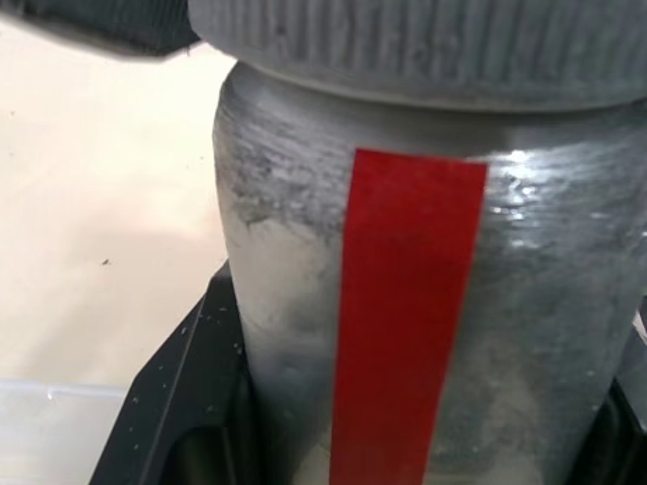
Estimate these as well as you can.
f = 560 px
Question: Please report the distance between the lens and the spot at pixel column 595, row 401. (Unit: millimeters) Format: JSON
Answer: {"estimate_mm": 60}

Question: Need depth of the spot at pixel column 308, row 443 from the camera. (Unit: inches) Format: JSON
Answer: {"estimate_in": 2.5}

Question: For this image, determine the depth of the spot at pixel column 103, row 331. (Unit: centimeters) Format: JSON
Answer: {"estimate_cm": 26.7}

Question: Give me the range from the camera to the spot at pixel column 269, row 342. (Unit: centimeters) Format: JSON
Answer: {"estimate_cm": 6.0}

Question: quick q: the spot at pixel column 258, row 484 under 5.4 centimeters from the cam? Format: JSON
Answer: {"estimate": false}

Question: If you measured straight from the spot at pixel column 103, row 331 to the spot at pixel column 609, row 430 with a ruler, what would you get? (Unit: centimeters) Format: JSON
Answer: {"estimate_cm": 24.8}

